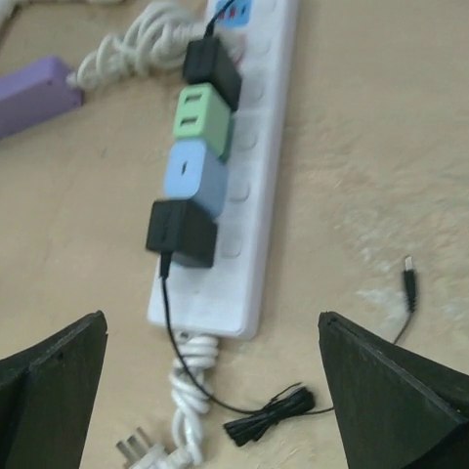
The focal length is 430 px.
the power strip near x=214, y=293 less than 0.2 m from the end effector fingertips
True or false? true
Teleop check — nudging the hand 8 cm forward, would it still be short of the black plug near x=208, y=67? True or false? true
